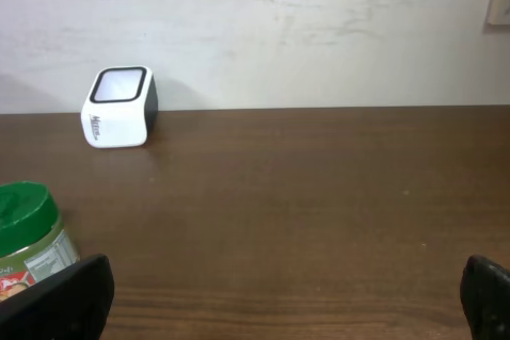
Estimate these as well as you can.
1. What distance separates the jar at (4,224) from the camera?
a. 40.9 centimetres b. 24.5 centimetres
b.
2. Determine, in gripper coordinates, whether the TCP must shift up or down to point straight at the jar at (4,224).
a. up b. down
b.
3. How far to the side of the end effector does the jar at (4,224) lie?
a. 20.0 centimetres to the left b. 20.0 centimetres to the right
a.
